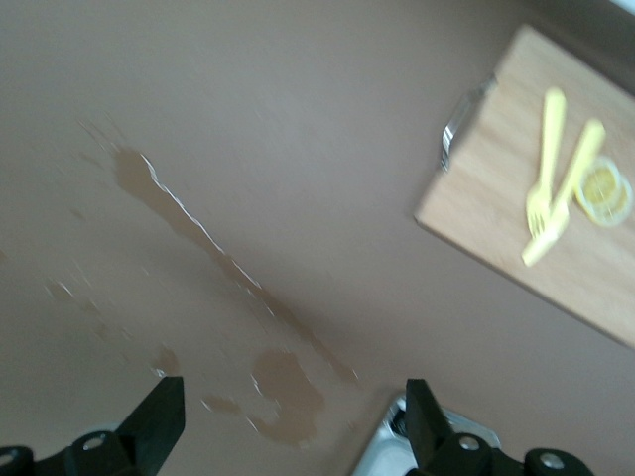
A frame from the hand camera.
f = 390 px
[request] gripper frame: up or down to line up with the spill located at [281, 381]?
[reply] down
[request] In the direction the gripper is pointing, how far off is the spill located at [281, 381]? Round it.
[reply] roughly 27 cm
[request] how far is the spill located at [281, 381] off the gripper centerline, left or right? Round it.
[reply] left: 4 cm
